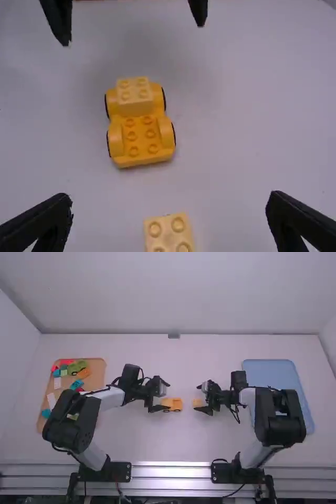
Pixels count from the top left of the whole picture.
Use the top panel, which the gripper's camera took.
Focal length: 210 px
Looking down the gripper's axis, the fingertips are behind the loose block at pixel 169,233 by 2.3 cm.
